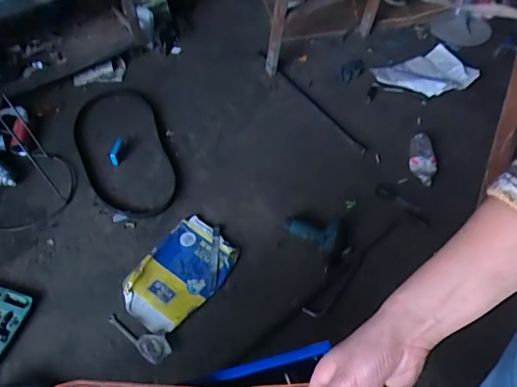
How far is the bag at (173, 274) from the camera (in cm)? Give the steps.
Edges: (130, 315), (218, 228)
Physical size across the line of sight ≈ 37.3 cm
Size in pixels = √((218 − 130)² + (315 − 228)²) = 124 px
Focal length ≈ 480 px
Depth = focal length × physical size / size in pixels = 480 × 37.3 / 124 = 144.4 cm
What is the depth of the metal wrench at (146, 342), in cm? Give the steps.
Edges: (112, 314), (160, 363)
Physical size across the line of sight ≈ 18.4 cm
Size in pixels = √((160 − 112)² + (363 − 314)²) = 69 px
Depth = focal length × physical size / size in pixels = 480 × 18.4 / 69 = 128.0 cm
